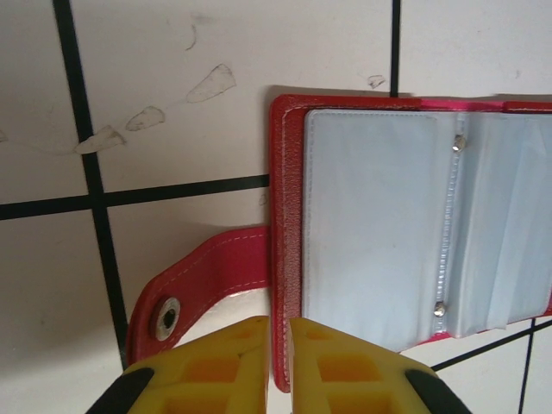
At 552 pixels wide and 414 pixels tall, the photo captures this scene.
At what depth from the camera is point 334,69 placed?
0.363 feet

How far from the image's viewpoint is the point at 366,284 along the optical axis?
125 mm

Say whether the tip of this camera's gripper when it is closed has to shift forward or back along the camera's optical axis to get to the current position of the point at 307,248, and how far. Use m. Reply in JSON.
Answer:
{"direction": "forward", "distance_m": 0.019}

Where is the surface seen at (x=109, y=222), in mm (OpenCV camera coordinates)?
(-46, 4, 95)

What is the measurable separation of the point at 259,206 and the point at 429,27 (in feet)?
0.291

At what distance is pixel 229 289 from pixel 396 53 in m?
0.098

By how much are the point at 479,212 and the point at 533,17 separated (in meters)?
0.082

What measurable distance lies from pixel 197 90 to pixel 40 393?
0.322 feet

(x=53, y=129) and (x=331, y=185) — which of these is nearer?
(x=53, y=129)

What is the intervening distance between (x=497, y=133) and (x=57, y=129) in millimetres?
151

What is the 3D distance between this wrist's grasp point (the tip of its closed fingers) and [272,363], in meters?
0.037

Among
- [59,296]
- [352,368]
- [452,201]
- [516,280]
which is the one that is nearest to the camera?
[352,368]

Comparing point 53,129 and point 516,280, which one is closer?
point 53,129

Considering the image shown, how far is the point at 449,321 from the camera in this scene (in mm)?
148

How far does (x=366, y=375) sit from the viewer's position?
0.069 metres

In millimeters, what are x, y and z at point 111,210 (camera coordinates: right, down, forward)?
(-45, 0, 94)

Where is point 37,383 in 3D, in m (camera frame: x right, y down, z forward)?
(-0.068, 0.050, 0.097)

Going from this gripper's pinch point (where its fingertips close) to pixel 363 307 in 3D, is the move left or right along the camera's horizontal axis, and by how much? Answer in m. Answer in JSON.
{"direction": "right", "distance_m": 0.032}

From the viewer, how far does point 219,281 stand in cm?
10.5

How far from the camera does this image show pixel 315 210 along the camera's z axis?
11.1cm

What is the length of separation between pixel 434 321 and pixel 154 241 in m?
0.118

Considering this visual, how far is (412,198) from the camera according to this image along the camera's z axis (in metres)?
0.125

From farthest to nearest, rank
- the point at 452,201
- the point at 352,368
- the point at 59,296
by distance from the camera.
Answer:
the point at 452,201 > the point at 59,296 > the point at 352,368

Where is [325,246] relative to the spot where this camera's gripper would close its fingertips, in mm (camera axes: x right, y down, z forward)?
(16, -22, 21)

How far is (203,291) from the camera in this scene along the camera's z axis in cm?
9.7

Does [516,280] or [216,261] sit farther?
[516,280]

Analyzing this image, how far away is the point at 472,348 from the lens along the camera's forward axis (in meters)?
0.170
